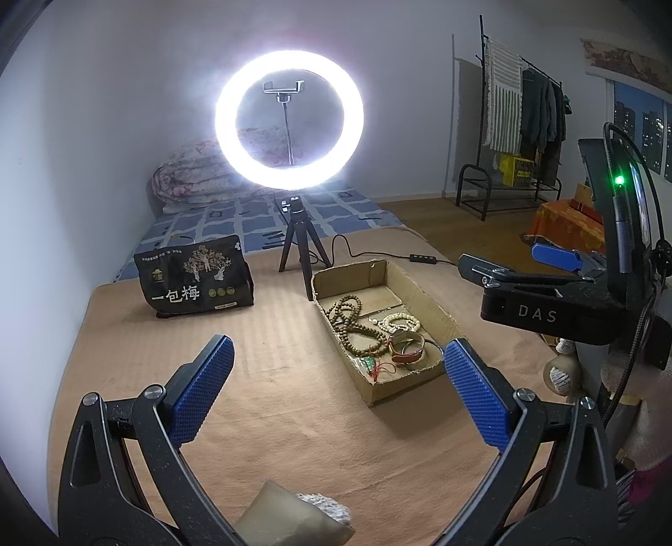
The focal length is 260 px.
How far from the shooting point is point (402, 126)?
1.737 metres

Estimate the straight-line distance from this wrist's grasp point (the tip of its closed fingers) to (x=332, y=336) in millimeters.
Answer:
290

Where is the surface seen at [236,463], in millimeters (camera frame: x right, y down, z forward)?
(-126, 249, 236)

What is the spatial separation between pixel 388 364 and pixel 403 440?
0.126 meters

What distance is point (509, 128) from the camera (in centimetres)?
153.8

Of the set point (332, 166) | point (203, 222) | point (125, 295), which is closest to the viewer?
point (332, 166)

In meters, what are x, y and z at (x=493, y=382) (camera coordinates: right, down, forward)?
(0.055, 0.041, 0.072)

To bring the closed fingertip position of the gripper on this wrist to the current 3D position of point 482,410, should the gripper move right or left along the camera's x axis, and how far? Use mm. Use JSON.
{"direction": "right", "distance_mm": 51}

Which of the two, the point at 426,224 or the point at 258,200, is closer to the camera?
the point at 258,200

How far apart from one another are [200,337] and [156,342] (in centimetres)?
9.9

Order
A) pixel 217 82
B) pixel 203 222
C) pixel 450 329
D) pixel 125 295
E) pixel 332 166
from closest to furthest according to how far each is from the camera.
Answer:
pixel 450 329, pixel 332 166, pixel 125 295, pixel 203 222, pixel 217 82

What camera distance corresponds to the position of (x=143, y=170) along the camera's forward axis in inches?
35.46

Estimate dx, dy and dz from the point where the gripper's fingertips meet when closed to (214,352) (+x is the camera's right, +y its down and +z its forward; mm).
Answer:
(-47, -1, -41)

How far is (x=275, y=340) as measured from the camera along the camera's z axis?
42.3 centimetres

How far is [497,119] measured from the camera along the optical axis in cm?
147.1

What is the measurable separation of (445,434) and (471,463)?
5.8cm

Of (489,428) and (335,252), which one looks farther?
(335,252)

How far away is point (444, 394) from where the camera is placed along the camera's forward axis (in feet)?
1.055

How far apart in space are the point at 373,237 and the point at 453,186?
1.846 m

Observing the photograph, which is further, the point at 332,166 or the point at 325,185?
the point at 325,185

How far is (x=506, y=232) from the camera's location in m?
1.592

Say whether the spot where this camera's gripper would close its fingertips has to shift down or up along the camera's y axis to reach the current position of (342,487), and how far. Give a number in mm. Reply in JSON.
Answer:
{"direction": "down", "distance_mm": 224}

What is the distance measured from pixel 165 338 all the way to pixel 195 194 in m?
0.863

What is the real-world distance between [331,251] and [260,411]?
455mm

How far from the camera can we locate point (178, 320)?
45.6 cm

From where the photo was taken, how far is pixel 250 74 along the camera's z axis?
0.316 metres

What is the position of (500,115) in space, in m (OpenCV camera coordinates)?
(1.265, -1.158, 1.458)
